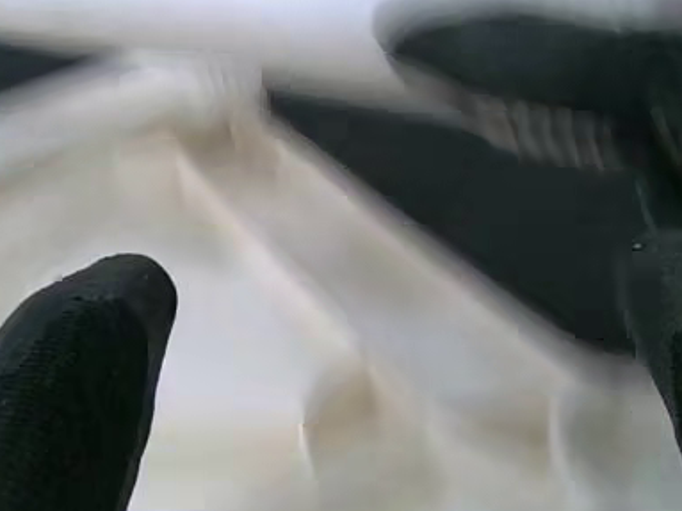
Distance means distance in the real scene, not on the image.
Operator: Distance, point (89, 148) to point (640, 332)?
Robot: Roughly 309 mm in a straight line.
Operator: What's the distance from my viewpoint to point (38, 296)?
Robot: 81 mm.
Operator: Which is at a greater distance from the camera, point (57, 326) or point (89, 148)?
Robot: My answer is point (89, 148).
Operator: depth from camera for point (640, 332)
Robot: That's 93 mm.
